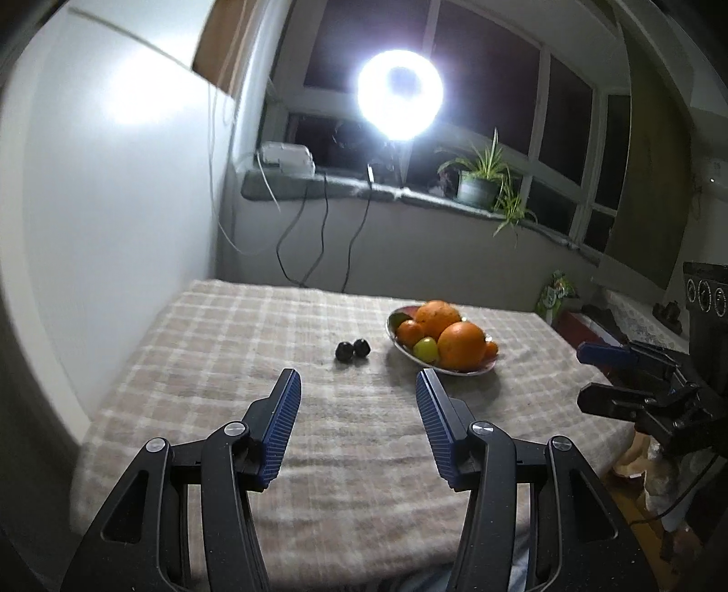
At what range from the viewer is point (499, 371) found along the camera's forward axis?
395 mm

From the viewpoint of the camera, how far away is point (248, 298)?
0.455 meters

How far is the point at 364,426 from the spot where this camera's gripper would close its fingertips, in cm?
16.7

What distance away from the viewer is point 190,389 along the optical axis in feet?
0.846

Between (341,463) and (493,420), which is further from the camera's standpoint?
(493,420)

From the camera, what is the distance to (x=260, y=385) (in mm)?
294

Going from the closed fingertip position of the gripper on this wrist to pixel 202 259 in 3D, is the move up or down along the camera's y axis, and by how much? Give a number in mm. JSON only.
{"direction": "up", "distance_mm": 137}

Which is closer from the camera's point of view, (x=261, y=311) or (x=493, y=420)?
(x=493, y=420)

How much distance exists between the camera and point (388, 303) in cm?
54.2

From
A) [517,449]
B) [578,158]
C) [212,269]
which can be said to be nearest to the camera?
[517,449]

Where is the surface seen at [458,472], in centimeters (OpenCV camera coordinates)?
(2.7, 4.5, 6.2)

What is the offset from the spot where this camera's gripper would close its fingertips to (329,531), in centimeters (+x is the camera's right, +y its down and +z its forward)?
(-2.2, 14.1, 3.1)

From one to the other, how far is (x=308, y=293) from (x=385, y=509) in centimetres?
39.4

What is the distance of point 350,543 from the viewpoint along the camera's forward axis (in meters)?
0.155

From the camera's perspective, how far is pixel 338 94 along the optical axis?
115.8cm

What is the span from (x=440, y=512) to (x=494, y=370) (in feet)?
0.882

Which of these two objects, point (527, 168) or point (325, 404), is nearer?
point (325, 404)

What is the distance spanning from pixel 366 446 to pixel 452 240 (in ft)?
2.382

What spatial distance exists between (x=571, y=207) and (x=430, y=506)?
2.407 meters

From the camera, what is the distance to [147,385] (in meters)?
0.240

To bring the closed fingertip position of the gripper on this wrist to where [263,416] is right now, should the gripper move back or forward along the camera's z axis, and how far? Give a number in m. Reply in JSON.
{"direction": "back", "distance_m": 0.044}

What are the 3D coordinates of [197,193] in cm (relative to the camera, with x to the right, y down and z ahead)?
(-33.6, -22.8, 48.2)

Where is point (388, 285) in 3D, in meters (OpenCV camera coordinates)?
(0.092, -0.054, 0.863)

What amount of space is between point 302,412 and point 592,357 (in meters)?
0.282

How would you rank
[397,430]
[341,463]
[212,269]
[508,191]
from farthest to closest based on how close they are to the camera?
[508,191] > [212,269] > [397,430] > [341,463]

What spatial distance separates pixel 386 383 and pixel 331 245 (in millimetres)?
509

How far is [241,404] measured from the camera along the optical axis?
261 millimetres
